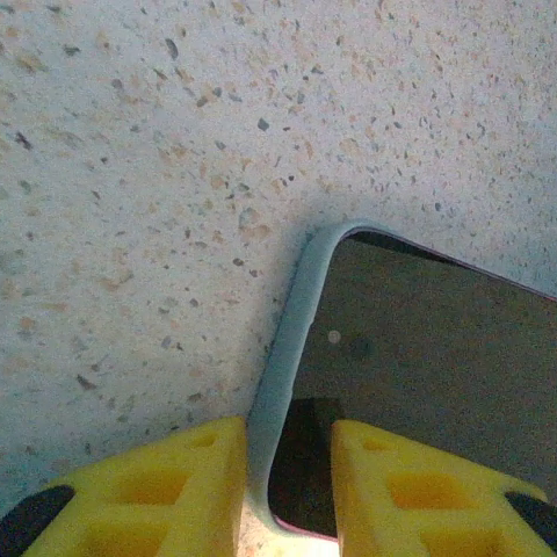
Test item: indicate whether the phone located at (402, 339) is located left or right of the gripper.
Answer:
Right
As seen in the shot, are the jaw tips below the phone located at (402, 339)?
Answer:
Yes
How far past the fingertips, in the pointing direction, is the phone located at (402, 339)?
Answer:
About 3.0 centimeters
